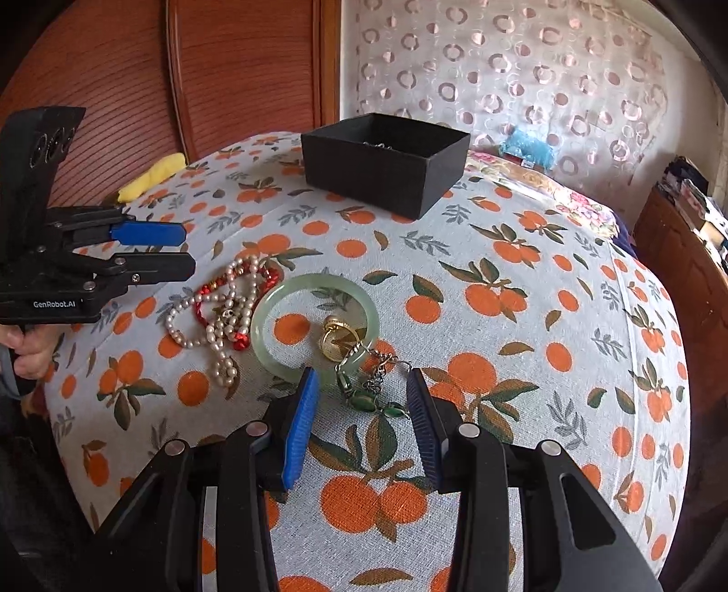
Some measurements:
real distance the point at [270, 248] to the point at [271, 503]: 7 inches
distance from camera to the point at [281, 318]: 6 inches
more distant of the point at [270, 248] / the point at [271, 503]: The point at [270, 248]
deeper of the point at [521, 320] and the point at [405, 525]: The point at [521, 320]
